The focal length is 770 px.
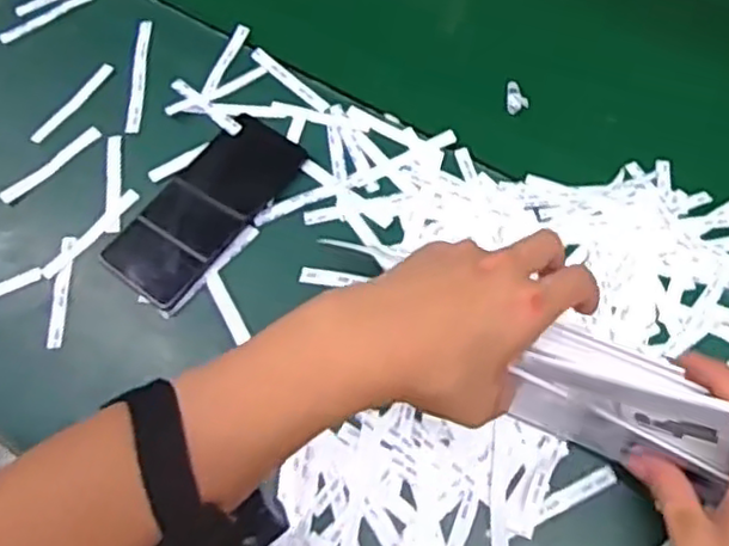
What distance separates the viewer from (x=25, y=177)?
25.66 inches

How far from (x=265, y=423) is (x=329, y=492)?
0.178 metres

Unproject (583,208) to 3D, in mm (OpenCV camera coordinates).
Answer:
(168, -51, 564)

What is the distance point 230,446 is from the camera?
13.87 inches

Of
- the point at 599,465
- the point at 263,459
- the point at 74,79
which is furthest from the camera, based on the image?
the point at 74,79

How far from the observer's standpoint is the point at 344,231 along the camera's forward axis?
0.591m

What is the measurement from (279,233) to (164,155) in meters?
0.125

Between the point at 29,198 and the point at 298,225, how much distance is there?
22.5 centimetres

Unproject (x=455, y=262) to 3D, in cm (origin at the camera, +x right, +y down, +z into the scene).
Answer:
(5.0, -0.8, 40.4)

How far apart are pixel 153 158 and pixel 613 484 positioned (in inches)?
16.81

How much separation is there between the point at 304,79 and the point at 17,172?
0.805 feet

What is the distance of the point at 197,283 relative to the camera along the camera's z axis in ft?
1.923

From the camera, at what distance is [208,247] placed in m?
0.595

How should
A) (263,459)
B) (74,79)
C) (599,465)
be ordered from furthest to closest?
(74,79) > (599,465) > (263,459)

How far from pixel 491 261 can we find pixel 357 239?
0.631 feet

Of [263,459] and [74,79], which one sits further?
[74,79]

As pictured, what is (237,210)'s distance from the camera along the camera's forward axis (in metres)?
0.605

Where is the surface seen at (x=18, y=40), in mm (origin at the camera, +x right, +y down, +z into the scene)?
(-316, -220, 721)

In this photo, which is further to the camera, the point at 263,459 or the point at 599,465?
the point at 599,465

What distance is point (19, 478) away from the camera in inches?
13.59

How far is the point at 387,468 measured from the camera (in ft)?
1.695

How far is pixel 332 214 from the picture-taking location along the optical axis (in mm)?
598
